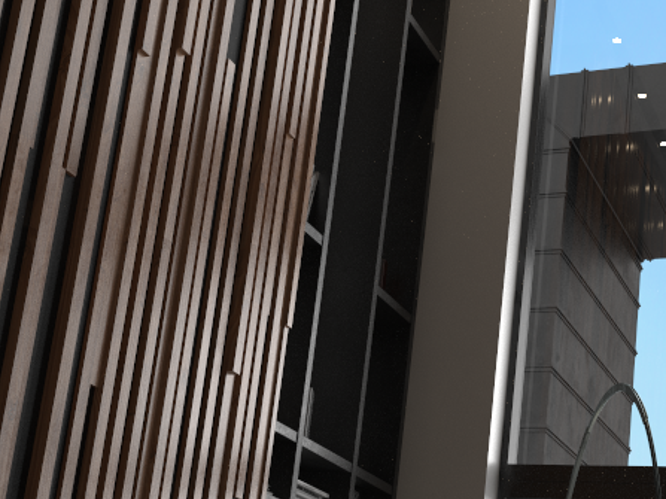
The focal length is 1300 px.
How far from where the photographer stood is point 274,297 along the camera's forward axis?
4574 mm

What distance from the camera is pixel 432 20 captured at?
6.67 metres

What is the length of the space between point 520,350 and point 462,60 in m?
1.50

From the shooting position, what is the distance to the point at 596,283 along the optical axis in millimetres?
6081

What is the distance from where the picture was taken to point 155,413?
387 centimetres

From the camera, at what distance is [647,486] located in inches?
216

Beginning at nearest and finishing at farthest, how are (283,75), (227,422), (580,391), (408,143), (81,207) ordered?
(81,207)
(227,422)
(283,75)
(580,391)
(408,143)

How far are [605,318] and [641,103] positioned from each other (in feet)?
3.57

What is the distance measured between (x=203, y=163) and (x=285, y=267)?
62 centimetres

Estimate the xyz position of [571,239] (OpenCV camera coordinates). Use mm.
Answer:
(1136, -44, 6225)

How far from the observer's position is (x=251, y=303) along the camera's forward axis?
14.4ft

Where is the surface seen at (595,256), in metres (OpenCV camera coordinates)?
(1.23, 0.04, 6.14)

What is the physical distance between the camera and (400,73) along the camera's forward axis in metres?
6.09

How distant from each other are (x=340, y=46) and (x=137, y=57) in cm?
184

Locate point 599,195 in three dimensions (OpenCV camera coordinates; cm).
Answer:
(127, -25, 625)

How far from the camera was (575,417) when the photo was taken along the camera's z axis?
5870 mm

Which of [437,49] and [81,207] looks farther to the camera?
[437,49]

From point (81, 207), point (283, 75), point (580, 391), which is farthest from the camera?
point (580, 391)

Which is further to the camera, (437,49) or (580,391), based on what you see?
(437,49)

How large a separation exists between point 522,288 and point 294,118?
6.01 feet

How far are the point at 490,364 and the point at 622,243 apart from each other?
2.87 ft

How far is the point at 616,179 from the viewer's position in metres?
6.25

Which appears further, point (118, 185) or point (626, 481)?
point (626, 481)
